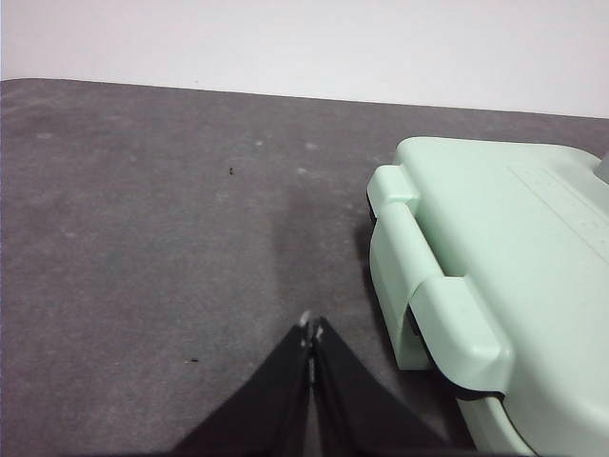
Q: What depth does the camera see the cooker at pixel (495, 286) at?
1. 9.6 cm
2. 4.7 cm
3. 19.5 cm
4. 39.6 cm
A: 3.
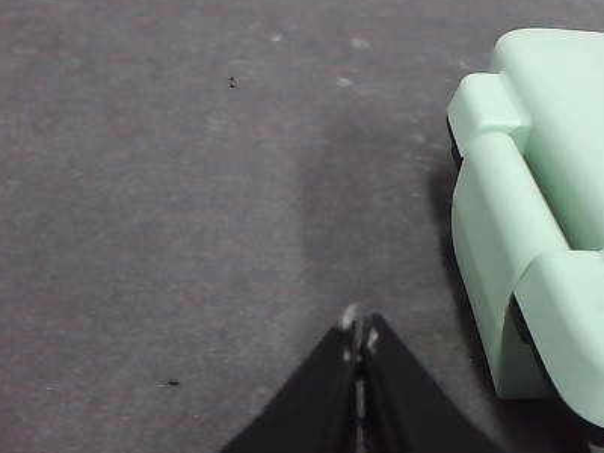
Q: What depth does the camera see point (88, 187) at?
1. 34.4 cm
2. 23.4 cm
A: 1.
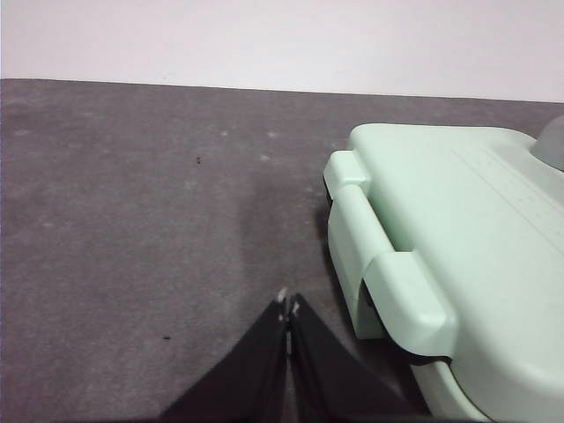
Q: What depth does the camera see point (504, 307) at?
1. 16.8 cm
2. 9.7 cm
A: 1.
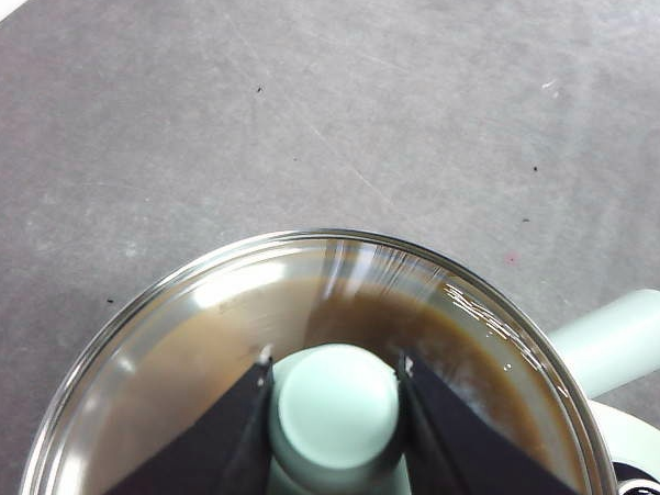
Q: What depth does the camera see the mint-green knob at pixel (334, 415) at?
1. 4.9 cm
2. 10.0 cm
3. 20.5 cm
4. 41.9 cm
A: 2.
